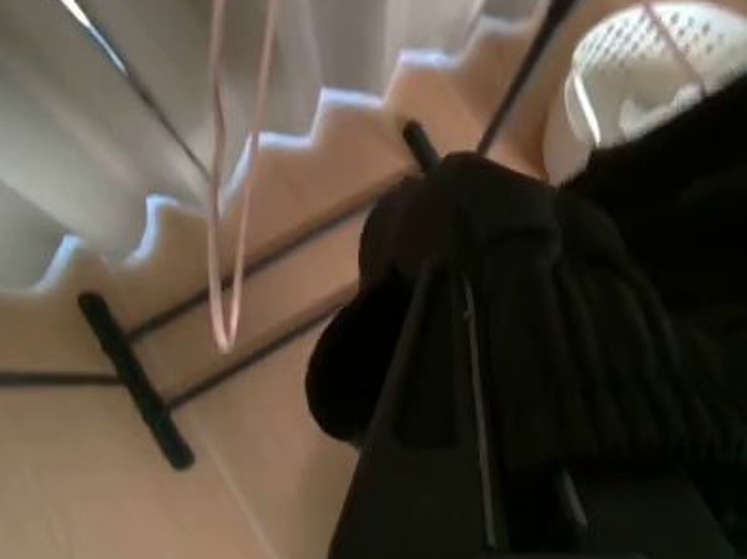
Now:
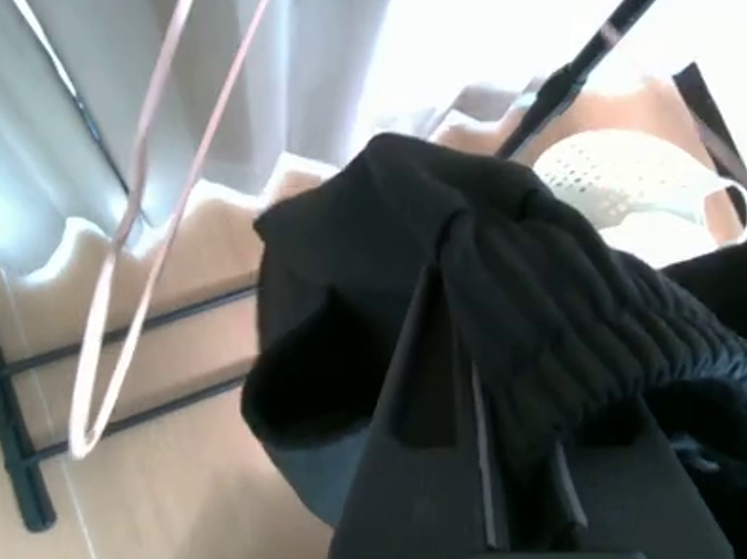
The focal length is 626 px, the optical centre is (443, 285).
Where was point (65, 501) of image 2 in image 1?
[199, 443]
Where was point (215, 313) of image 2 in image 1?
[292, 258]
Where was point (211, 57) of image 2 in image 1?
[239, 14]
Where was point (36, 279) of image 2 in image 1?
[132, 257]
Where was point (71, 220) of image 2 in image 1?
[150, 198]
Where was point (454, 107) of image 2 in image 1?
[482, 11]
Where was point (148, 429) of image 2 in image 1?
[261, 368]
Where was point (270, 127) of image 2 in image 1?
[306, 69]
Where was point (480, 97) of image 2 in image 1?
out of view
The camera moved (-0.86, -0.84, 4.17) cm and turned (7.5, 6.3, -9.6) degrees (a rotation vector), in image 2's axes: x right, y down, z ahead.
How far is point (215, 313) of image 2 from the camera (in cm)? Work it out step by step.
Same point in image 1: (292, 258)
Lens distortion: small
Corrected for the turn = (292, 258) rotated by (-7.5, -6.3, 9.6) degrees = (217, 309)
Parallax in y = 309 - 313 = -4 px, too small to triangulate
Depth: about 125.6 cm
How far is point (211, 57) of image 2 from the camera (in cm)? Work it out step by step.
Same point in image 1: (239, 14)
Lens distortion: small
Corrected for the turn = (239, 14) rotated by (-7.5, -6.3, 9.6) degrees = (214, 63)
Parallax in y = 63 - 57 = 6 px, too small to triangulate
Depth: about 83.9 cm
